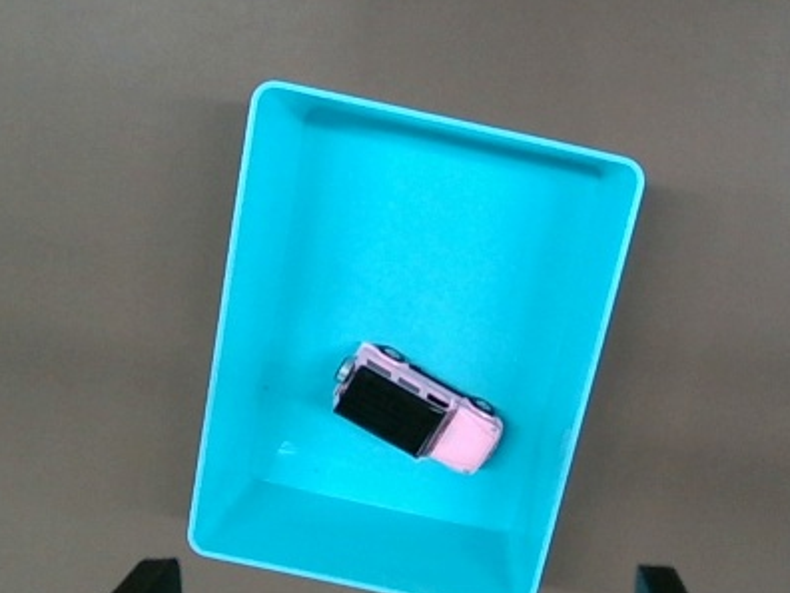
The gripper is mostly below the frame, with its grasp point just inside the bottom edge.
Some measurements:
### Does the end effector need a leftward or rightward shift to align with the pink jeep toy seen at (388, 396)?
left

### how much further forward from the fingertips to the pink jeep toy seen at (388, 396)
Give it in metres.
0.376

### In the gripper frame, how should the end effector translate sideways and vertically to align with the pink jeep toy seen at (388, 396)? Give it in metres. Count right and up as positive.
(-0.040, -0.051)

